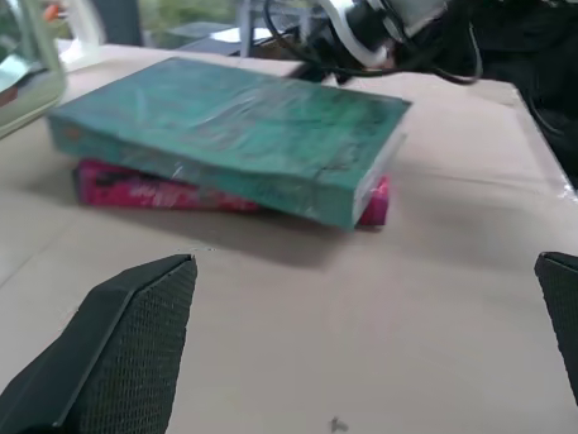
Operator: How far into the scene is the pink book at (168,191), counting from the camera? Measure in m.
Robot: It's 0.365 m away.
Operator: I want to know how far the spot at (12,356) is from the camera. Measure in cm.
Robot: That's 25.7 cm.
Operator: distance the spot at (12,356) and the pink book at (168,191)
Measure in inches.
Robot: I'd say 5.9 in.
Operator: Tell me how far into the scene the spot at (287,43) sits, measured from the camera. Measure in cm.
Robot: The depth is 46.7 cm.
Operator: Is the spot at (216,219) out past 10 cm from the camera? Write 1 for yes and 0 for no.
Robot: 1
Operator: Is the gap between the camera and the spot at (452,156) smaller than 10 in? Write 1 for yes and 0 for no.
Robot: 0
